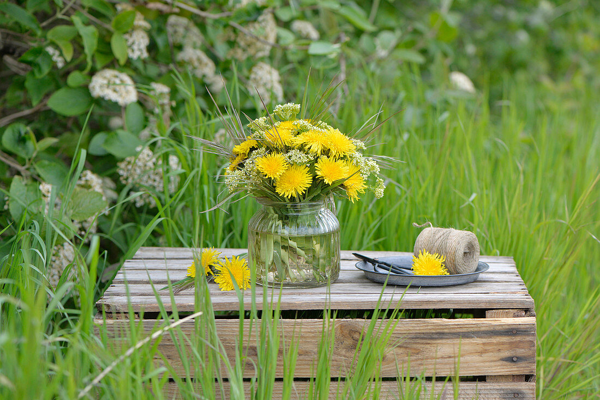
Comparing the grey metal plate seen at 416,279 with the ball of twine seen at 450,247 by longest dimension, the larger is the grey metal plate.
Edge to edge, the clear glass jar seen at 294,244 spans eleven centimetres.
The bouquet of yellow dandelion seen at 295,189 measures twenty centimetres across.
